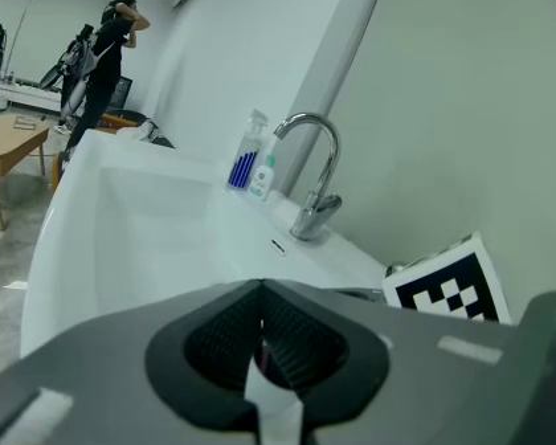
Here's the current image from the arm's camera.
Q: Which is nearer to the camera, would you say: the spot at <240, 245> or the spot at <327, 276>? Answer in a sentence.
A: In this photo, of the spot at <240, 245> and the spot at <327, 276>, the one closer to the camera is the spot at <327, 276>.
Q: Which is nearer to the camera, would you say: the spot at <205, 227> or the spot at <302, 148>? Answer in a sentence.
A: In this photo, of the spot at <205, 227> and the spot at <302, 148>, the one closer to the camera is the spot at <205, 227>.
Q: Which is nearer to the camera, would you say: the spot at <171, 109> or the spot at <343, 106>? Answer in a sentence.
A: In this photo, of the spot at <171, 109> and the spot at <343, 106>, the one closer to the camera is the spot at <343, 106>.
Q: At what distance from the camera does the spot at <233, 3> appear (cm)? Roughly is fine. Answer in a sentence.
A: By my estimate, the spot at <233, 3> is 86 cm from the camera.
